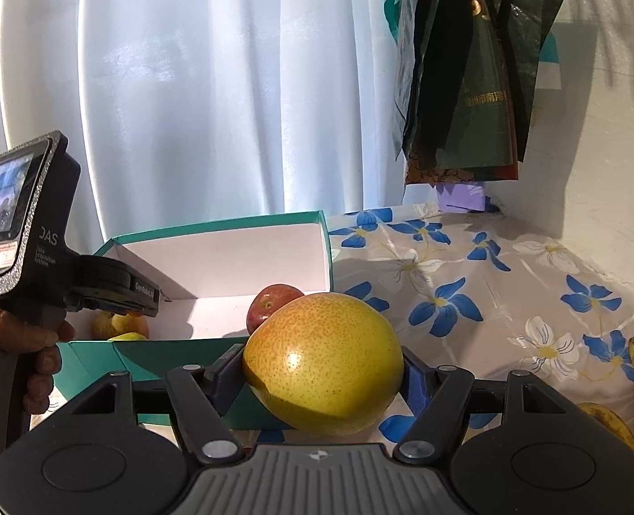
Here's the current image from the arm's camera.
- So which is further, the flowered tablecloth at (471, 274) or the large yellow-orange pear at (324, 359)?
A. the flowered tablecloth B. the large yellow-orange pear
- A. the flowered tablecloth
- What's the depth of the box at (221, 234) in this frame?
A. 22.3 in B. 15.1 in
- B. 15.1 in
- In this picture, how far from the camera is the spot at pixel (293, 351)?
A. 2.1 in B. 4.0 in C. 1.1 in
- B. 4.0 in
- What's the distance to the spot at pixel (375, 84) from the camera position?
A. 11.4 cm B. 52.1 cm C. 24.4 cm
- B. 52.1 cm
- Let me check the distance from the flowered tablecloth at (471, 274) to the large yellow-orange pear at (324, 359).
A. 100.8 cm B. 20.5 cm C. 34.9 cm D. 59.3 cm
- C. 34.9 cm
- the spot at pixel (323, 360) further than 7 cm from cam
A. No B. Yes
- B. Yes
